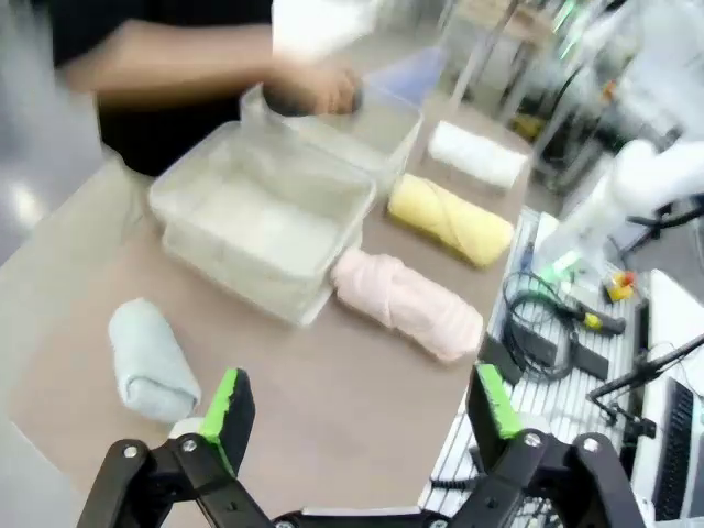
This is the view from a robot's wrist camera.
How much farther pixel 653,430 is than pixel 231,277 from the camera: 139 millimeters.
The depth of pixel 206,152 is 604 millimeters.
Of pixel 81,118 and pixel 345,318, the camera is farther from pixel 81,118.
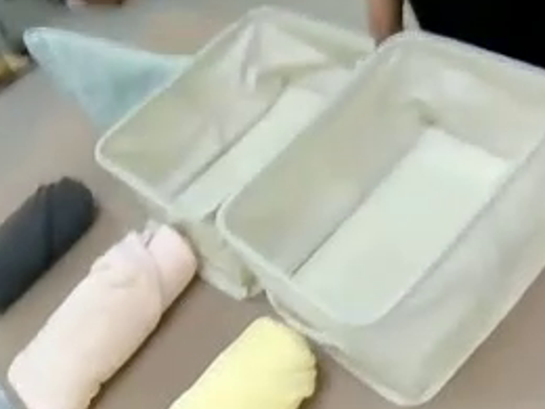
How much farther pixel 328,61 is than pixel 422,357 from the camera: 310 millimeters.
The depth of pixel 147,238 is 822 millimeters.
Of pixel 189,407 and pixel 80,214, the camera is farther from pixel 80,214.
